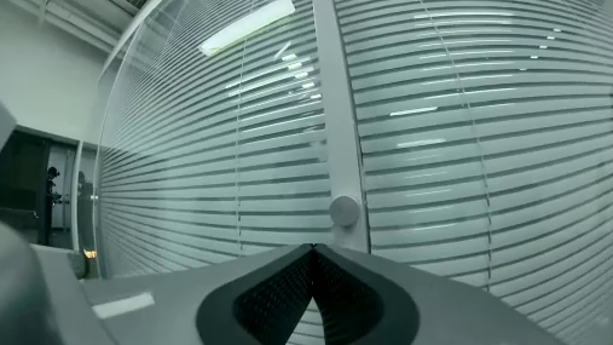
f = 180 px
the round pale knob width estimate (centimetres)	3.0
